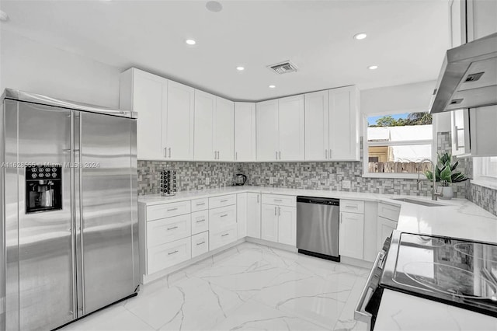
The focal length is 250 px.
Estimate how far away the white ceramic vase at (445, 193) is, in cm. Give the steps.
Edges: (437, 192), (453, 192)
Real size ≈ 19.3 cm
Apparent size = 453 - 437 = 16 px
Distance = focal length × real size / apparent size = 250 × 19.3 / 16 = 301.6 cm
